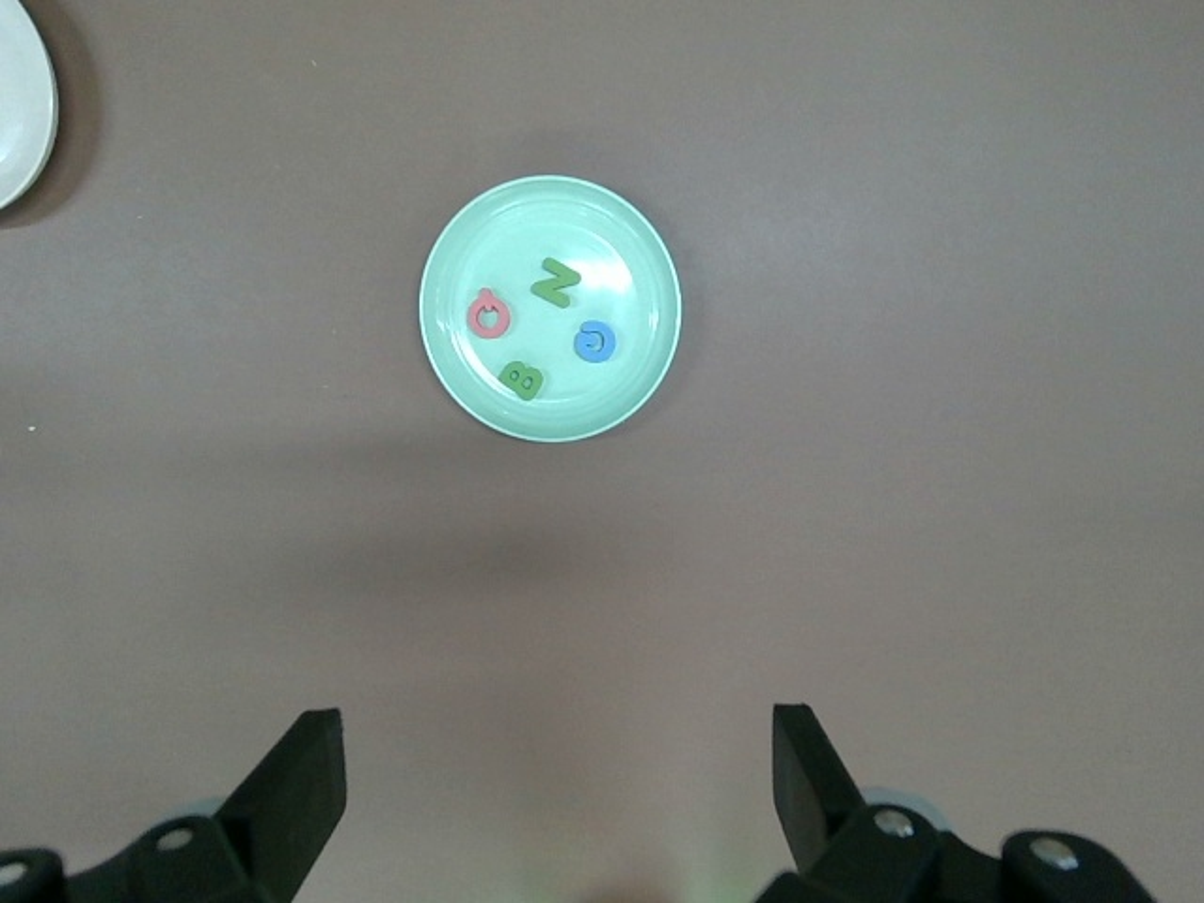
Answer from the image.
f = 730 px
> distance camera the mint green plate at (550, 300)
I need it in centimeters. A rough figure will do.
57
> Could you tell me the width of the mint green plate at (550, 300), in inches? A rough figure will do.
8
